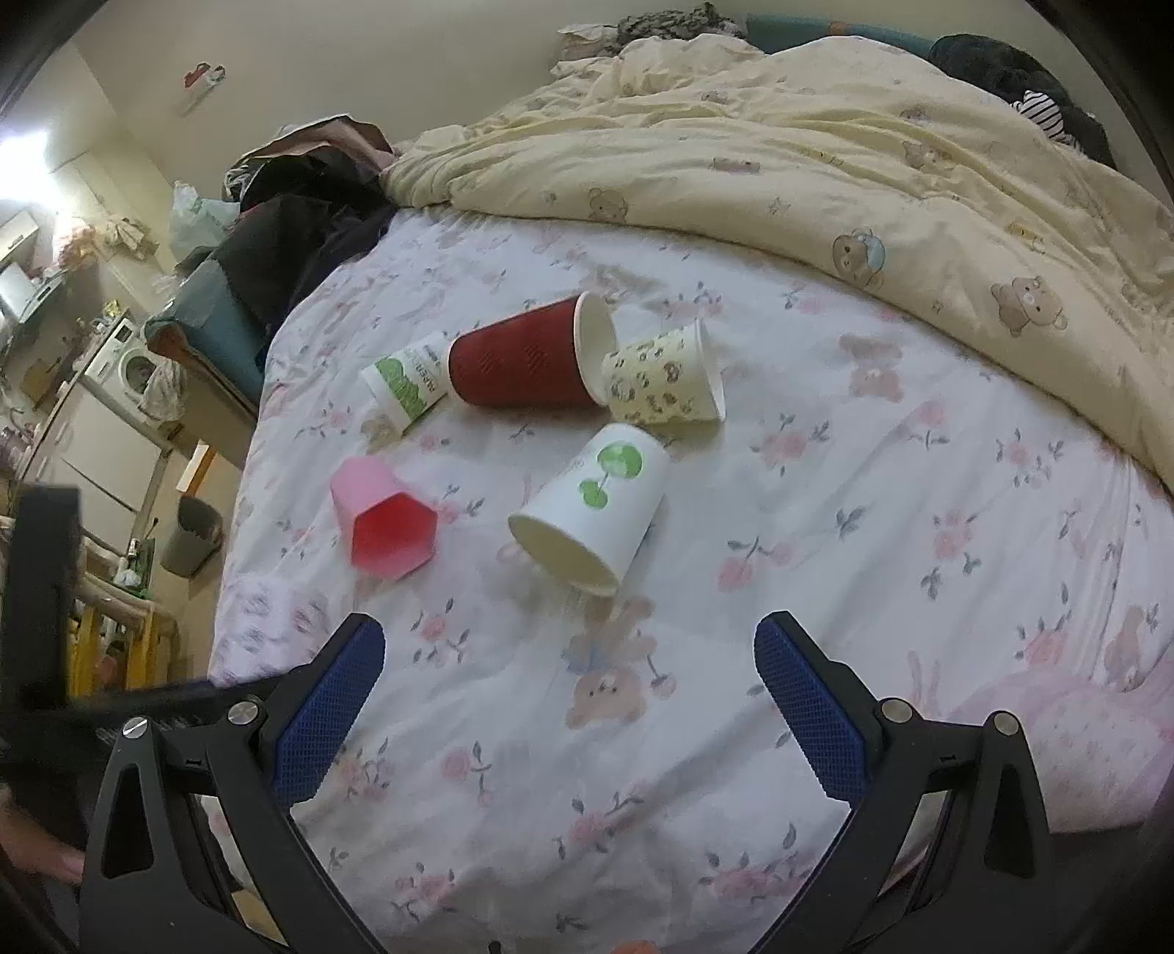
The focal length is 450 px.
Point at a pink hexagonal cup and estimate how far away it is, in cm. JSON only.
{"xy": [389, 531], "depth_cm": 28.5}
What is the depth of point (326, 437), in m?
0.424
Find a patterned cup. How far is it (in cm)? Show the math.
Pixel: (662, 379)
Opposite edges: (648, 340), (673, 420)
Apparent size = √((673 − 648)² + (420 − 340)²) = 84 px
Physical size ≈ 5.5 cm
Depth = focal length × physical size / apparent size = 450 × 5.5 / 84 = 29.5 cm
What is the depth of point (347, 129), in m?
0.839
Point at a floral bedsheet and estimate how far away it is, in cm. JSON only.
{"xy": [931, 541], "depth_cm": 19.3}
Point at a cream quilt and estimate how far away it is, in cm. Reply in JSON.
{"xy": [837, 153], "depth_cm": 33.8}
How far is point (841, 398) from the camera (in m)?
0.262
